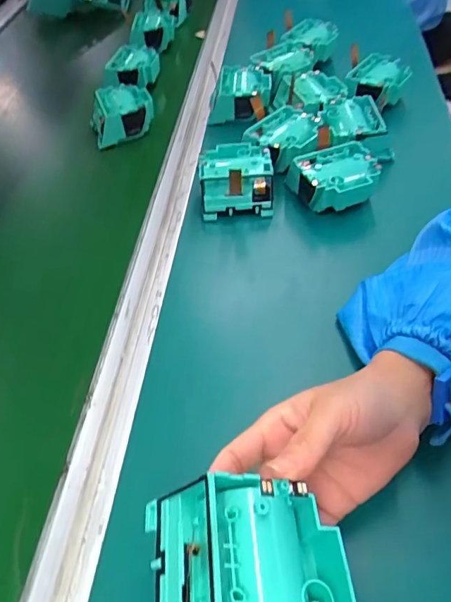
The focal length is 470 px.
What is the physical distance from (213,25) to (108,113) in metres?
0.341

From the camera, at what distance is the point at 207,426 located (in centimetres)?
47.7

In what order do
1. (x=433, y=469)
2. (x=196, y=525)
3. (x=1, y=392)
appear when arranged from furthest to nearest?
(x=1, y=392)
(x=433, y=469)
(x=196, y=525)

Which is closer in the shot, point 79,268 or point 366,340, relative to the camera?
point 366,340

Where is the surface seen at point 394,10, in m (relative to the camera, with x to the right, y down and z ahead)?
(0.360, -0.617, 1.037)

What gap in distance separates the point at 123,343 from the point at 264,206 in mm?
204

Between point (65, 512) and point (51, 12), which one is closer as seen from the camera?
point (65, 512)

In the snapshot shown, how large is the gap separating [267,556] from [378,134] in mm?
452

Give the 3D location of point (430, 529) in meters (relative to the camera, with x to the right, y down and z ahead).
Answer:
(0.142, 0.159, 0.326)

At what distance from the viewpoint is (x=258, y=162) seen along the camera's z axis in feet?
1.595

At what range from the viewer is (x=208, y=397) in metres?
0.481

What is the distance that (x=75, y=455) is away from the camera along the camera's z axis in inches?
12.96

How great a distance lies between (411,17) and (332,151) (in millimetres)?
791

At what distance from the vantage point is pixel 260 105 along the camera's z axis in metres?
0.570

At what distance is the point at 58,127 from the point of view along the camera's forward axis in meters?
1.024

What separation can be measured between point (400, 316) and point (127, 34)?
72.8 centimetres

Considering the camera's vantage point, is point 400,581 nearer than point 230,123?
Yes

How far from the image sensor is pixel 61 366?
1.232m

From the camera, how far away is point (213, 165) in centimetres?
48.9

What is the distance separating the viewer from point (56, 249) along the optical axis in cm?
116.4

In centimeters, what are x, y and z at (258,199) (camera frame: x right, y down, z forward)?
(3.3, -10.2, 48.2)

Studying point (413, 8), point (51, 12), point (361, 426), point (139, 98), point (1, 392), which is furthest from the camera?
point (1, 392)

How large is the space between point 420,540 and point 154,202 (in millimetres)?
399
